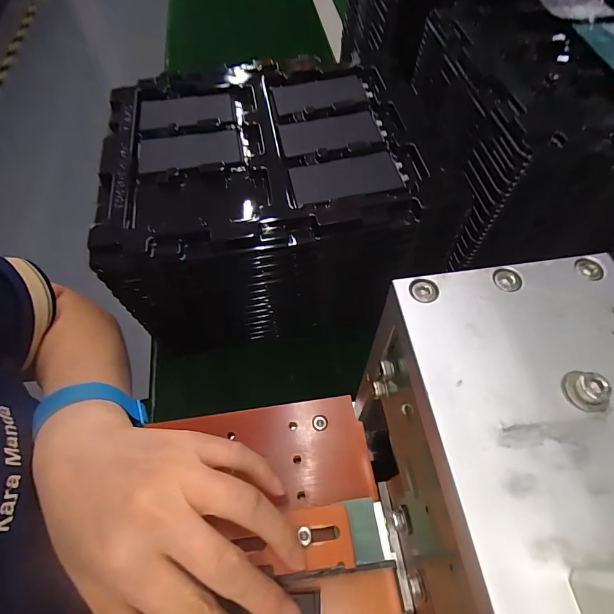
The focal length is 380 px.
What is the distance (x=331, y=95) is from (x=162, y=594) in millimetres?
401

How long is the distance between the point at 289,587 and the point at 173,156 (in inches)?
13.46

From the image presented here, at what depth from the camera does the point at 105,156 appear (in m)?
0.395

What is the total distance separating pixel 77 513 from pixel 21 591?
0.083 metres

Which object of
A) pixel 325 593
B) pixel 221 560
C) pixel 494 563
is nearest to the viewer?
pixel 494 563

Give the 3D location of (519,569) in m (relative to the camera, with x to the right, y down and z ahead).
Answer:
(0.051, 0.062, 0.090)

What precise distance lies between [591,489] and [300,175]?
0.285 metres

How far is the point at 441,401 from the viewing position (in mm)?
110

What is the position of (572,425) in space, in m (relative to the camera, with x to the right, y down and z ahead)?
(0.074, 0.033, 0.106)

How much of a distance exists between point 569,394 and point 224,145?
12.35 inches

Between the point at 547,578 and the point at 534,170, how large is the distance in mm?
262

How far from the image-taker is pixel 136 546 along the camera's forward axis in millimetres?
162

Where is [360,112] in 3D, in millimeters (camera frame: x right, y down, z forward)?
(47, -170, 331)

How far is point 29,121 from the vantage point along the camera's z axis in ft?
1.250

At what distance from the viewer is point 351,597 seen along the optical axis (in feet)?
0.632

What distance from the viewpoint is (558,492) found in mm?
98

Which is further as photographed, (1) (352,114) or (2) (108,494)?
(1) (352,114)

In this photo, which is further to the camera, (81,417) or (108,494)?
(81,417)

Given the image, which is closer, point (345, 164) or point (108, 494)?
point (108, 494)

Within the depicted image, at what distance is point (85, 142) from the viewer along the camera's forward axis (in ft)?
1.272

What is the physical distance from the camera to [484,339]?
119 millimetres

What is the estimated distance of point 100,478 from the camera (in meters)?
0.182

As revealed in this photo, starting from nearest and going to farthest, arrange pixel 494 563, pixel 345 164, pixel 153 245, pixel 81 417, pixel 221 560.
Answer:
pixel 494 563 → pixel 221 560 → pixel 81 417 → pixel 153 245 → pixel 345 164
